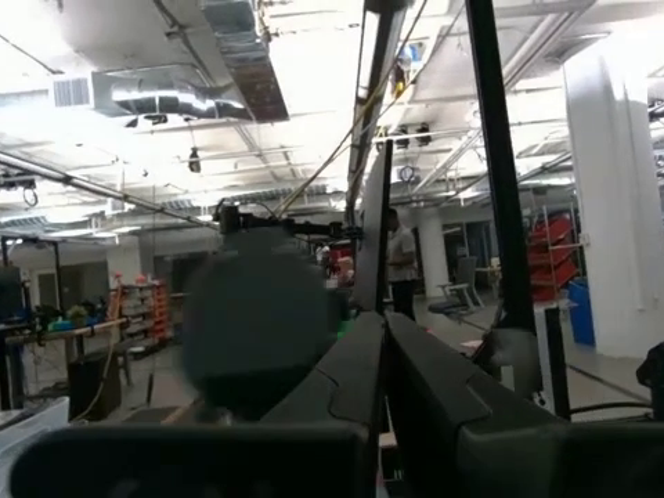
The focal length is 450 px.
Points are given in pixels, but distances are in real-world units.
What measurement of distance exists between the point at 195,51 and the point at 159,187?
2.382 metres

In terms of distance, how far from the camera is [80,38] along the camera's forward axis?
316.6 cm

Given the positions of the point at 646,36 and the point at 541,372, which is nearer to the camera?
the point at 541,372

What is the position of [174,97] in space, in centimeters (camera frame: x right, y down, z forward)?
(-125.4, -121.1, 360.7)

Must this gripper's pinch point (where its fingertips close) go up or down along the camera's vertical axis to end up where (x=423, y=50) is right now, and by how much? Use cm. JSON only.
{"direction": "up", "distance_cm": 155.1}

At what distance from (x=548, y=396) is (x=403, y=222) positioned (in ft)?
15.391

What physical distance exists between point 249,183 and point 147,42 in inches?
95.07

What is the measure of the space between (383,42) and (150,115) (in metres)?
2.265

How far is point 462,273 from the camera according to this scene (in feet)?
17.074

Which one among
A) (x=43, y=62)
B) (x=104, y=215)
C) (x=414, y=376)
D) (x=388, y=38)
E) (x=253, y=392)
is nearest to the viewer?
(x=414, y=376)

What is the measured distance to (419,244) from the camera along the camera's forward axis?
5306mm

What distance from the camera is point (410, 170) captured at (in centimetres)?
541.7

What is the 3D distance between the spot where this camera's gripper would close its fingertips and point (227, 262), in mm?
96

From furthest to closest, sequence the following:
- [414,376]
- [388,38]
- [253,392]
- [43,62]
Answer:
[43,62] > [388,38] > [253,392] > [414,376]

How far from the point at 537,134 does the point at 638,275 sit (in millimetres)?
2187

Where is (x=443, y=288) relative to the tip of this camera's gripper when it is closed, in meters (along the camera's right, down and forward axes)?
(1.295, 0.443, 5.123)

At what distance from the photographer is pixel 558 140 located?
4990 mm

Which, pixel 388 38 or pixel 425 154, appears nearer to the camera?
pixel 388 38

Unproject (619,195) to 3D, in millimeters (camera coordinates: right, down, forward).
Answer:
(2281, -424, 3490)

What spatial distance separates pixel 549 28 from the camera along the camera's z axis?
3249 millimetres

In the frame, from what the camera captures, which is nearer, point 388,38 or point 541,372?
point 541,372

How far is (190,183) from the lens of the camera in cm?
547.5

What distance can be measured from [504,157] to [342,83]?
3.482m

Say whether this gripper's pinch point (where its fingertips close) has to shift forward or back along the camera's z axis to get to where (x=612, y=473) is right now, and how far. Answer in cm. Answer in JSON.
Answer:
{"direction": "back", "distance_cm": 7.4}

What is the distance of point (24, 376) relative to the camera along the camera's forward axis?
12.509 feet

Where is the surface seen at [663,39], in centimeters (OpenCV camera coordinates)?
(272.8, -172.6, 360.7)

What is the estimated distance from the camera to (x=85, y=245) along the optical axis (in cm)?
527.1
